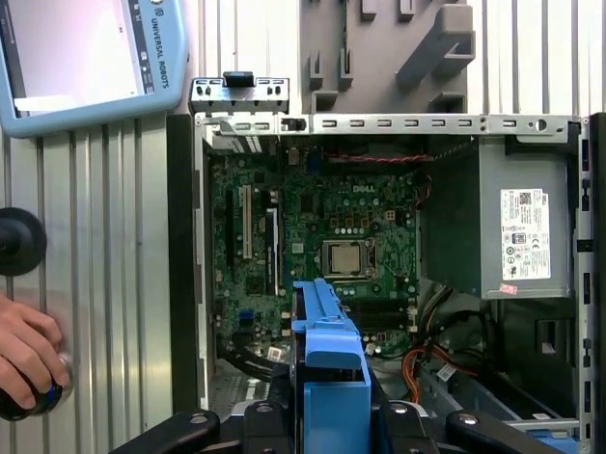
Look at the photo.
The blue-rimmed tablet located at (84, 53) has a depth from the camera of 43.6 cm.
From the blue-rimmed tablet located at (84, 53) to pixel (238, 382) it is 41.8 cm.
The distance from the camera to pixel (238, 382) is 43.3 cm.
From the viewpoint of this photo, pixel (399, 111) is 47.3 cm away.
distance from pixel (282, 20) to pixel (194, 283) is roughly 35.3 cm
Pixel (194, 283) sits 29.8 cm from the camera.
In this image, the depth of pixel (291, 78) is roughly 47.2 cm.
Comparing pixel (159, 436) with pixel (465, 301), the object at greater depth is pixel (465, 301).
